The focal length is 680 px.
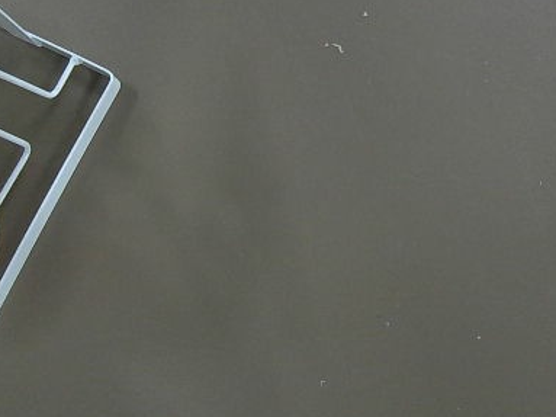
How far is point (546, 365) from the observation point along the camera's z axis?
357 mm

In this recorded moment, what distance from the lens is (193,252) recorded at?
0.38 m

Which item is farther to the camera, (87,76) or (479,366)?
(87,76)

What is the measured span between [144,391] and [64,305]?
0.209 ft

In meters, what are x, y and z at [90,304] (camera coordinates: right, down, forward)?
(-0.102, 0.052, 0.375)

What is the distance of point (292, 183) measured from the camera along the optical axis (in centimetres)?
37.7

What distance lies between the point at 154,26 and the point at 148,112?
0.05 m

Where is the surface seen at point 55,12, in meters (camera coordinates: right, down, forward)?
(-0.132, -0.117, 0.398)

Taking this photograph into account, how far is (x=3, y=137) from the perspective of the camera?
351 mm

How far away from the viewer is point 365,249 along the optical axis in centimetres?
37.0

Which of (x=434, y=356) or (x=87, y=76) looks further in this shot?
(x=87, y=76)

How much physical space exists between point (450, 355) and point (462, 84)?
0.489 feet

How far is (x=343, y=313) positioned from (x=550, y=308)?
110 mm

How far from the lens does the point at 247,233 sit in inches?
14.76

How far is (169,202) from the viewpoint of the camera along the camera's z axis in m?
0.38

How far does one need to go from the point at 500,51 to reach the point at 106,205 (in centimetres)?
24.0

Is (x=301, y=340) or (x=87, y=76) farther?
(x=87, y=76)

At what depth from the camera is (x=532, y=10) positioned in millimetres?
382

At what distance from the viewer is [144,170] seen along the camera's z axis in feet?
1.25

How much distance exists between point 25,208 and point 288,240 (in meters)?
0.15

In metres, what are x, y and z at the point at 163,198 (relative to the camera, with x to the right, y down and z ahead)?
(-0.064, -0.006, 0.380)
